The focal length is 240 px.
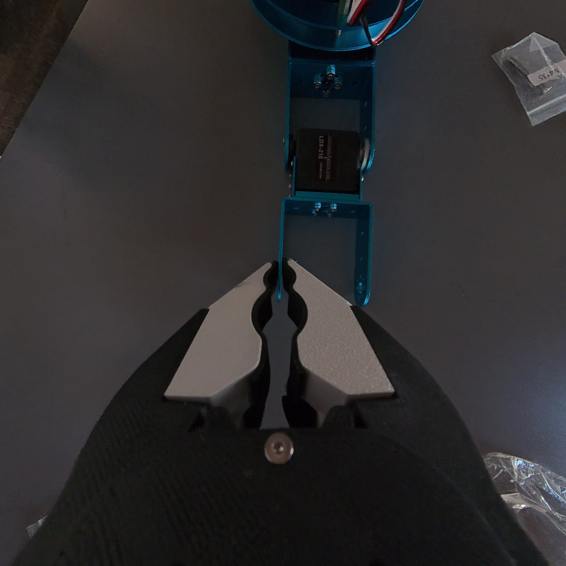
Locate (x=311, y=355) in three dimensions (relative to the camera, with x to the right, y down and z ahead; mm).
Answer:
(9, 23, 76)

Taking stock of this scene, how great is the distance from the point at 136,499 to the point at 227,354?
38 millimetres

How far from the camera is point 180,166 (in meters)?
0.172

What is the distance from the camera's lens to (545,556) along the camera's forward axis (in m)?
0.151

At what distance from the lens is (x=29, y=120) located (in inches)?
6.78

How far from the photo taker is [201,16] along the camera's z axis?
17.9cm

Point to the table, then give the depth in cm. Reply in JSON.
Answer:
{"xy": [137, 184], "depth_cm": 17.0}

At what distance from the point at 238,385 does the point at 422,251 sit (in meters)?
0.159

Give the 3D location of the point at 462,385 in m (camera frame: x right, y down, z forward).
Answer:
(0.123, 0.070, 0.162)

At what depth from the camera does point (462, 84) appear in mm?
176

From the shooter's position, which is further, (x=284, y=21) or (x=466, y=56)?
(x=466, y=56)

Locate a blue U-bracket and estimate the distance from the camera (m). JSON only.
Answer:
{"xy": [364, 253], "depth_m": 0.152}

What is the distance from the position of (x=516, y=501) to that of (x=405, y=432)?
187mm

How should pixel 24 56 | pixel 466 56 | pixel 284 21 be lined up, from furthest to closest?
1. pixel 24 56
2. pixel 466 56
3. pixel 284 21

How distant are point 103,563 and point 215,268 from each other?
0.142 m

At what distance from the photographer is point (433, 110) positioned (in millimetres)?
175

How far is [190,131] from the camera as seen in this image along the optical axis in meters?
0.173

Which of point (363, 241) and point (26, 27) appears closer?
point (363, 241)

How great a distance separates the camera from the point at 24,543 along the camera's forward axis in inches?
6.02
